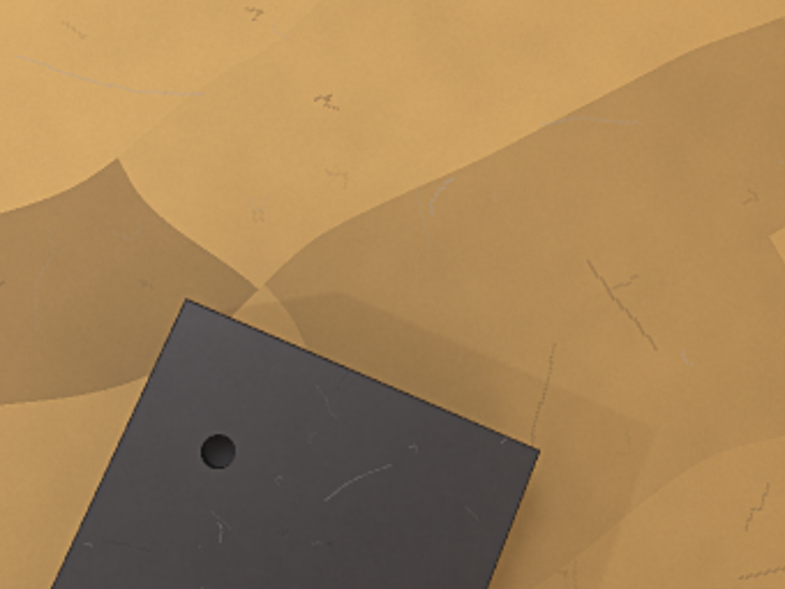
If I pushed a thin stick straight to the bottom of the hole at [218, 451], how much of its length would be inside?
0.9 cm
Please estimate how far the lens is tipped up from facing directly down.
9 deg
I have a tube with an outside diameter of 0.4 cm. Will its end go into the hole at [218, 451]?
yes
